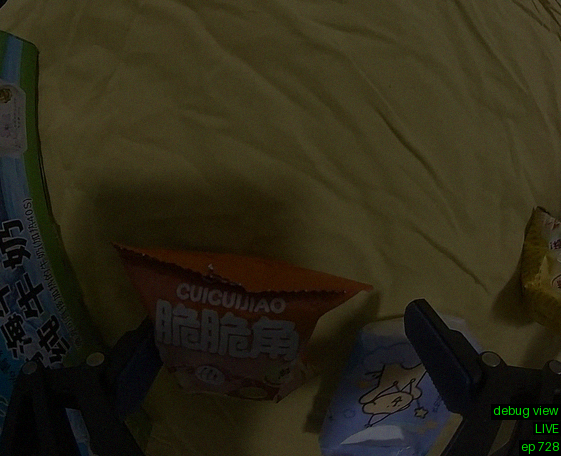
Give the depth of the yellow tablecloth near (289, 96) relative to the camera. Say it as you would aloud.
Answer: nine centimetres
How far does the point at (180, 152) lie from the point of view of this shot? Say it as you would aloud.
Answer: nine centimetres
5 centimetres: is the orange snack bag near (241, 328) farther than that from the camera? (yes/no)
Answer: yes
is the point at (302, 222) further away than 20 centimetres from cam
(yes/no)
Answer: no
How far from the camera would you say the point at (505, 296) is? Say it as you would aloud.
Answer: twelve centimetres
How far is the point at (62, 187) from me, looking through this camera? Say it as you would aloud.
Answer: nine centimetres
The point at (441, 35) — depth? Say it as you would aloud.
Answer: eight centimetres
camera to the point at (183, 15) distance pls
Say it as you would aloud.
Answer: eight centimetres
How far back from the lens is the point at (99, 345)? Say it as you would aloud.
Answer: eleven centimetres
